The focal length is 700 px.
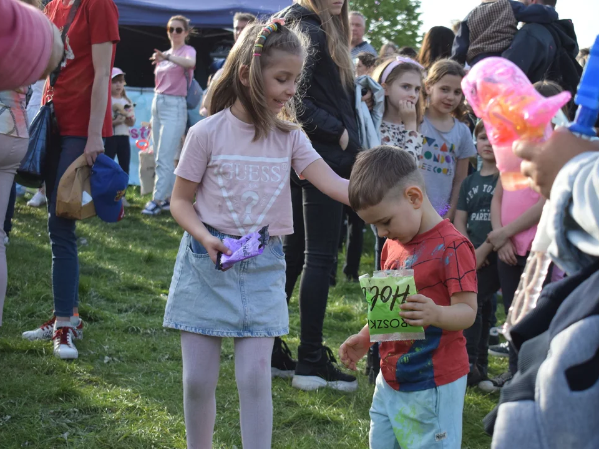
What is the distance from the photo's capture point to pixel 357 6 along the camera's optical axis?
21.7m

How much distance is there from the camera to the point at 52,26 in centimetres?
202

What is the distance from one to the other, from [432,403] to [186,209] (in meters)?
1.09

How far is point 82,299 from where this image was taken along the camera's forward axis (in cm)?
521

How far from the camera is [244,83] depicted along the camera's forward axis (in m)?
2.62

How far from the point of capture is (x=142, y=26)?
12.5m

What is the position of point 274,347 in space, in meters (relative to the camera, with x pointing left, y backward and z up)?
(0.14, -3.96, -0.69)

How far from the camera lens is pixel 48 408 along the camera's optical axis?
3299mm

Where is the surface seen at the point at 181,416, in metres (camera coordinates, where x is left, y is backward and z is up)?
(0.56, -3.32, -0.90)

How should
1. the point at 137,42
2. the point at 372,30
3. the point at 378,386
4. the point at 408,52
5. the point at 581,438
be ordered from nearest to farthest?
the point at 581,438 < the point at 378,386 < the point at 408,52 < the point at 137,42 < the point at 372,30

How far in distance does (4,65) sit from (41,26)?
0.54ft

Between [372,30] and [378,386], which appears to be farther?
[372,30]

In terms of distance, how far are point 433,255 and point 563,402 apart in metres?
1.01

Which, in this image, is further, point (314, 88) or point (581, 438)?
point (314, 88)

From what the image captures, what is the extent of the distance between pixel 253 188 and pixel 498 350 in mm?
2889

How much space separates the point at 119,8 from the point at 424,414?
10.3m

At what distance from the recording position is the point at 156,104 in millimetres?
9028

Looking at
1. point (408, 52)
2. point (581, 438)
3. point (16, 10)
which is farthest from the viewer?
point (408, 52)

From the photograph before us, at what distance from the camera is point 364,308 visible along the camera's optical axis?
216 inches

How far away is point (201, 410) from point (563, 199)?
1649 mm

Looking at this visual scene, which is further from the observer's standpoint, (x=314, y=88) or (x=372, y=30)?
(x=372, y=30)

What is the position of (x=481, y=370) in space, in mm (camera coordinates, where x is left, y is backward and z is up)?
(-1046, -4024, -841)

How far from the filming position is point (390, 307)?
2.13 meters
